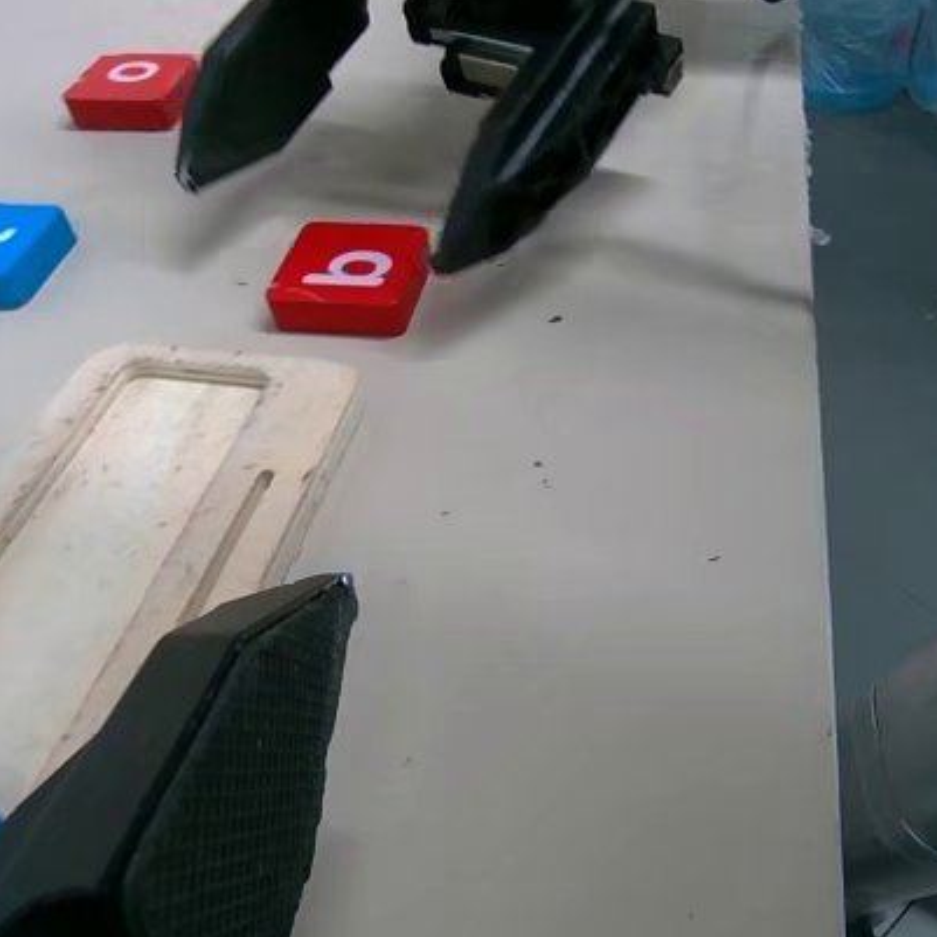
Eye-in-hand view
| the red letter block @ 351,276 grasp width | 3.2 centimetres |
| distance the wooden tray @ 160,498 to the red letter block @ 351,276 | 6.6 centimetres |
| the wooden tray @ 160,498 distance from viewpoint | 16.9 centimetres |
